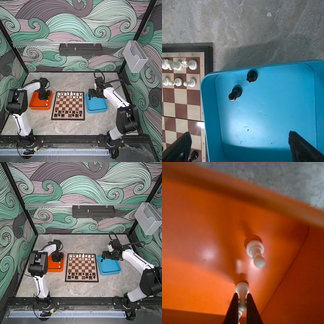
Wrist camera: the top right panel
> Give the straight-line distance between the blue tray seen at (270, 108) and the tool tip. [cm] Number only.
11.2
